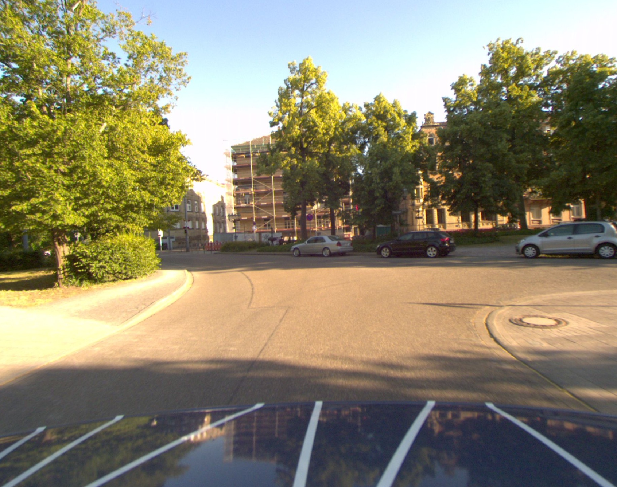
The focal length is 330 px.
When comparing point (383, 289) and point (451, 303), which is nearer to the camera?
point (451, 303)

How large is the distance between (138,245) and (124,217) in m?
1.17

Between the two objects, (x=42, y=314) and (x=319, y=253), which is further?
(x=319, y=253)

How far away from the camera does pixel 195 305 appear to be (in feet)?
28.6

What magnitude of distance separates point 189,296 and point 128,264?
3.46 meters

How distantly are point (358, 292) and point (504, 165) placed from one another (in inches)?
796

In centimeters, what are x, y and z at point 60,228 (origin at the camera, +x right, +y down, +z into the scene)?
(-633, -40, 873)

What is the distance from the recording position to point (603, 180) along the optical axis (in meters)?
14.8

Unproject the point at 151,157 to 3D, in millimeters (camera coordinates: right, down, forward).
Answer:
(-8496, -4705, 18258)

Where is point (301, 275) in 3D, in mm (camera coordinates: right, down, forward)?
(-268, 1254, 13243)

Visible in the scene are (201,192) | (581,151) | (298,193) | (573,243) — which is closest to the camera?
(573,243)

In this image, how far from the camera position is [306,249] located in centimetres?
2237

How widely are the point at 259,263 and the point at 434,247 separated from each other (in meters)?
9.70

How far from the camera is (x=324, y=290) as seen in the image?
370 inches

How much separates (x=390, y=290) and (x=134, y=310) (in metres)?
6.45

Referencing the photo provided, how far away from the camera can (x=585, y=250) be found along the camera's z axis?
1241 centimetres

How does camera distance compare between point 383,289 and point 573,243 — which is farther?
point 573,243

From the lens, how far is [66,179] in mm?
9651

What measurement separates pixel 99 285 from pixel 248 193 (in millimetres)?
40805

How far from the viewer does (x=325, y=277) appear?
12135 millimetres

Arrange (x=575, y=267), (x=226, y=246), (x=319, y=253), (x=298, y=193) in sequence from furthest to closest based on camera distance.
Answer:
(x=226, y=246)
(x=298, y=193)
(x=319, y=253)
(x=575, y=267)

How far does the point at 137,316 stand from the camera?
7.52 metres

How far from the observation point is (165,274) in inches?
620
